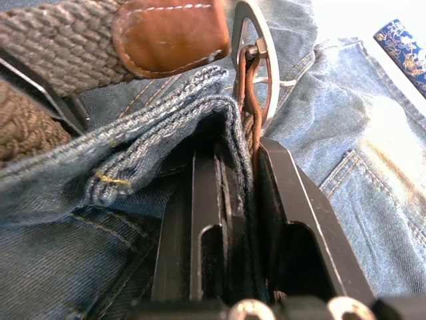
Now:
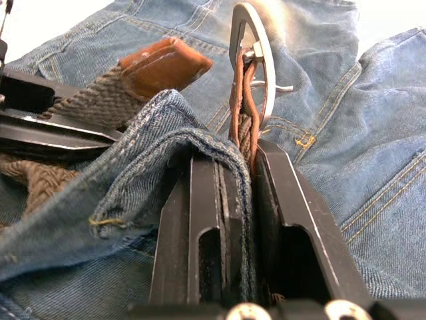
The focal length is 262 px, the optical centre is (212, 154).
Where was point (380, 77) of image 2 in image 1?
[328, 71]
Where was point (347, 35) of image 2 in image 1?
[310, 19]
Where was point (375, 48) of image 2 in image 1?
[326, 43]
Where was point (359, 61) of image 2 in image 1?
[314, 50]
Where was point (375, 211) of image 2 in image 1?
hidden
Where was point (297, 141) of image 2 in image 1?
hidden
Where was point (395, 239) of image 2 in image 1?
hidden
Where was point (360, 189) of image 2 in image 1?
hidden
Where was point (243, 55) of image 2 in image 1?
moved
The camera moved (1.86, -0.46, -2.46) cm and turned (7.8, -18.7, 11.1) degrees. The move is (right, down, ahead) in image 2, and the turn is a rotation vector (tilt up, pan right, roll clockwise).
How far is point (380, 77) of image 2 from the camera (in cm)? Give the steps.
In image 1: (328, 71)
Lens distortion: small
Corrected for the turn = (328, 71) rotated by (-7.8, 18.7, -11.1) degrees = (423, 62)
Parallax in x = 423 − 380 = 43 px
Pixels from centre = 423 − 212 = 211 px
Depth = (focal length × move right − pixels from centre × move ahead) ÷ parallax = (262 × 1.86 − 211 × (-2.46)) ÷ 43 = (487.32 − (-519.06)) ÷ 43 = 1006.38 ÷ 43 = 23.4 cm
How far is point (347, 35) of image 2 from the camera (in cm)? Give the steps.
In image 1: (310, 19)
Lens distortion: small
Corrected for the turn = (310, 19) rotated by (-7.8, 18.7, -11.1) degrees = (383, 16)
Parallax in x = 383 − 347 = 36 px
Pixels from centre = 383 − 212 = 171 px
Depth = (focal length × move right − pixels from centre × move ahead) ÷ parallax = (262 × 1.86 − 171 × (-2.46)) ÷ 36 = (487.32 − (-420.66)) ÷ 36 = 907.98 ÷ 36 = 25.2 cm
